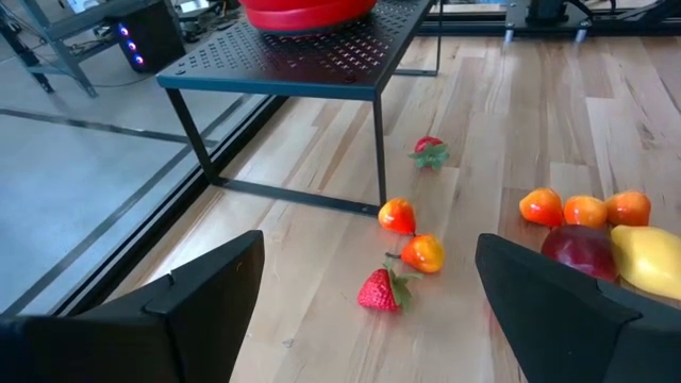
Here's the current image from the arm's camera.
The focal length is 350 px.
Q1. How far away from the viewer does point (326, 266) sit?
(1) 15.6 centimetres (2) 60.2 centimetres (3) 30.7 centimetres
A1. 3

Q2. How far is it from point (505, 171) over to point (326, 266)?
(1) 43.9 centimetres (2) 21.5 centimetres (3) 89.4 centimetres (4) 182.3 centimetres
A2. 2

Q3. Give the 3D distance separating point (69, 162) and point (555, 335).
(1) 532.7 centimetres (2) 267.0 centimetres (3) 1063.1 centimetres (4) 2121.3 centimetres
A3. 2

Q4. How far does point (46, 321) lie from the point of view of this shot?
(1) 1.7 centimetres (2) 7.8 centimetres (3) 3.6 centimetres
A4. 3

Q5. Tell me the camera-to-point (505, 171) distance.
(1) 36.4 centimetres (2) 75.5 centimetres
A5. 1

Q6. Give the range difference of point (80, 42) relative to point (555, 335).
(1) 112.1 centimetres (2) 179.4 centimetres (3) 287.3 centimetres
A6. 3

